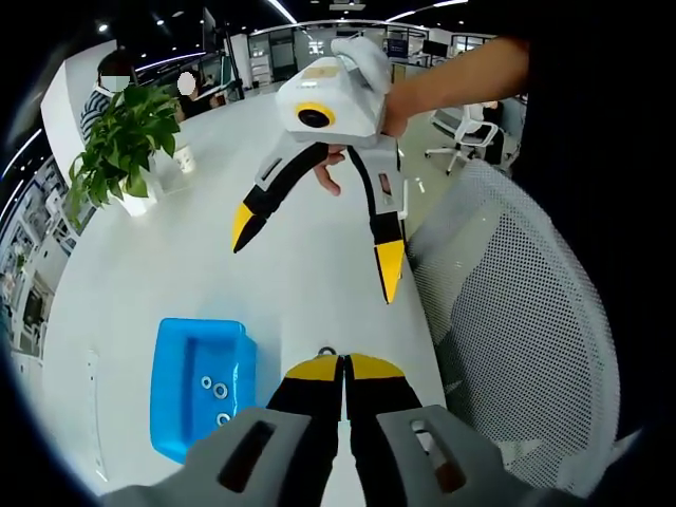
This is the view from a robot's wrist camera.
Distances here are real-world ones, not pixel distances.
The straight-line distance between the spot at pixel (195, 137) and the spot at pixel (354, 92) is 99.6 cm.
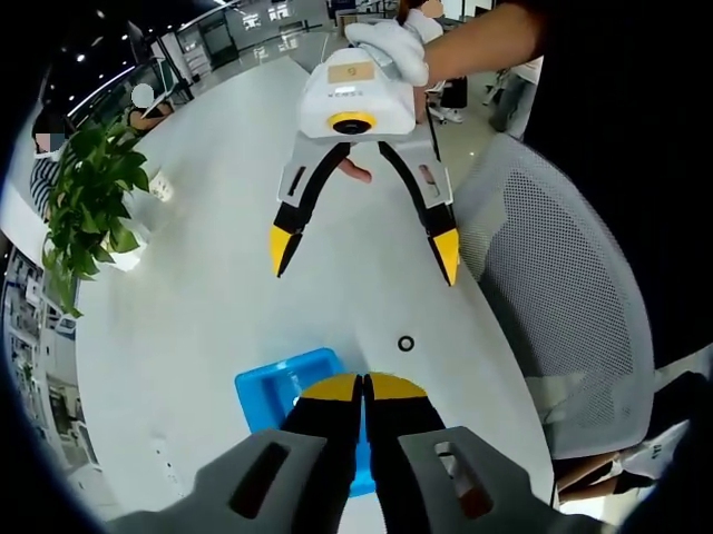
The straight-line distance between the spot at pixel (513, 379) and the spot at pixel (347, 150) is 32.0 cm.
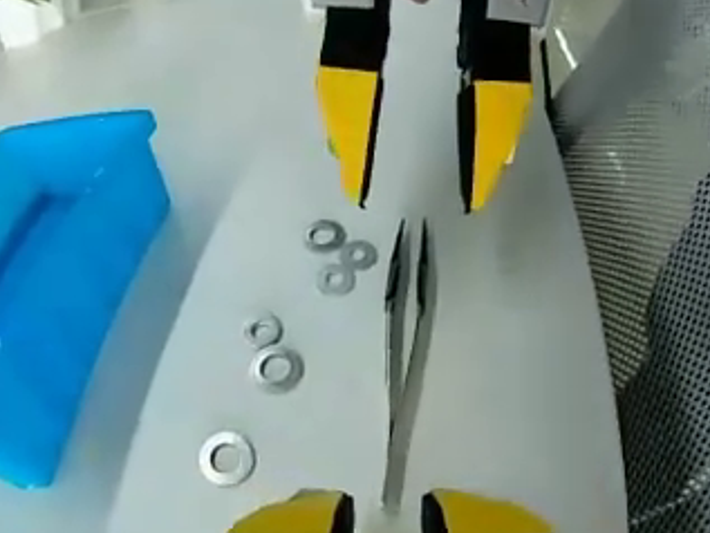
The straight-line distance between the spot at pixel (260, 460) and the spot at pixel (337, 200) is 12.6 cm.
